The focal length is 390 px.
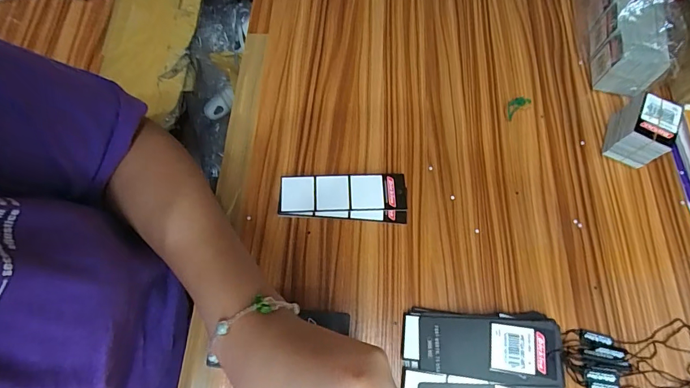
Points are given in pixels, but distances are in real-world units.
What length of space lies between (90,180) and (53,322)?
99 millimetres

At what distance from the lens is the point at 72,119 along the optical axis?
24.8 cm

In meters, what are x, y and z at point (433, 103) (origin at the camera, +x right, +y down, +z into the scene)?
(0.097, -0.099, 0.424)

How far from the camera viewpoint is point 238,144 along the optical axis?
1.305 ft

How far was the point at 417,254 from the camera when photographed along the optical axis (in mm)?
361

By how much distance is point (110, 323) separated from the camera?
9.44 inches

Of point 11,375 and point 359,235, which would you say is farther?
point 359,235

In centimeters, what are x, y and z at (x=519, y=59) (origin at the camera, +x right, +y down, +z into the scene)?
(20.7, -16.0, 46.0)

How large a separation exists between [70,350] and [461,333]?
27.4 cm

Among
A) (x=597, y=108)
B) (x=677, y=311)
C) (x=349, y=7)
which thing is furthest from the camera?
(x=349, y=7)

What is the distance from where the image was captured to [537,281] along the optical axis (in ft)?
1.18

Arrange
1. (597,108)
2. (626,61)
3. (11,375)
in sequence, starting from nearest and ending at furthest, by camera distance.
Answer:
(11,375) < (626,61) < (597,108)

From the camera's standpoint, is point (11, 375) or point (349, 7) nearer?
point (11, 375)

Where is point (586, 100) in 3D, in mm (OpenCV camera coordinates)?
(271, -105, 436)

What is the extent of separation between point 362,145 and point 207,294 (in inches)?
9.00

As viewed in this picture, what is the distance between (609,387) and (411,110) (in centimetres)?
30.8

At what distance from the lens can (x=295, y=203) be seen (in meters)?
0.36

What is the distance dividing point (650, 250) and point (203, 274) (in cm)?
40.3

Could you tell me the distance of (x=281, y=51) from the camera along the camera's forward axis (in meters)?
0.46

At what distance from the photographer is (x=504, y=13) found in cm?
48.4

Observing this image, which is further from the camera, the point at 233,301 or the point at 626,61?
the point at 626,61

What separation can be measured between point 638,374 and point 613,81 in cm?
29.0

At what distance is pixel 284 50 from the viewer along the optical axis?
0.46 m
